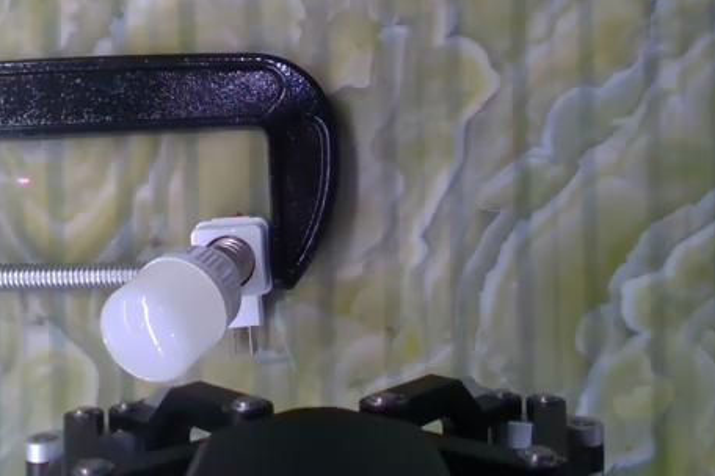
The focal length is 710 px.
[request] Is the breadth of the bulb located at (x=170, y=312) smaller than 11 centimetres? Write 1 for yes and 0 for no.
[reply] 1
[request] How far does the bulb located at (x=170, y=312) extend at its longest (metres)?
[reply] Best guess, 0.068 metres.
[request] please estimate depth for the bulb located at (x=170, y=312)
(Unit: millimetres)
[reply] The depth is 309 millimetres.
